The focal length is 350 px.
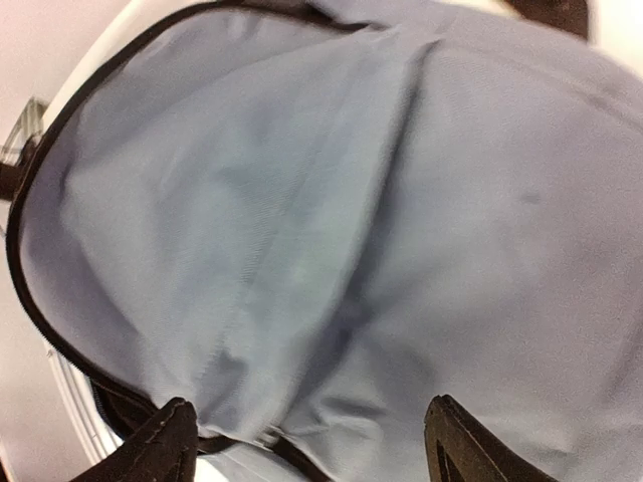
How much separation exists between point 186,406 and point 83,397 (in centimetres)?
34.8

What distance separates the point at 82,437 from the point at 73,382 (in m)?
0.070

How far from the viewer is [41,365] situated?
14.06 inches

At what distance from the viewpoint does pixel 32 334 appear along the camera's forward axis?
1.227 feet

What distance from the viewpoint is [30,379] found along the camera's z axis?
14.63 inches

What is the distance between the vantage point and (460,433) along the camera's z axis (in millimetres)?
75

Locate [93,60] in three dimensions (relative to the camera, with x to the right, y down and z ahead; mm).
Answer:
(-359, -296, 433)

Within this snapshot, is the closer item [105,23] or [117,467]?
[117,467]

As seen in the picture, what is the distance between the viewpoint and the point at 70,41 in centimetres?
43.1

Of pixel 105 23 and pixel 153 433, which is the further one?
pixel 105 23

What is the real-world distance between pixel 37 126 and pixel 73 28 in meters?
0.190

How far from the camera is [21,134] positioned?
1.611 feet

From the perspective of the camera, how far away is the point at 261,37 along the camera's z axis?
0.682 ft

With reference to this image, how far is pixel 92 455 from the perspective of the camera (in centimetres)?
29.7

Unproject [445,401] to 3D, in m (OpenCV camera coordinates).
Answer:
(0.039, 0.047, 0.090)
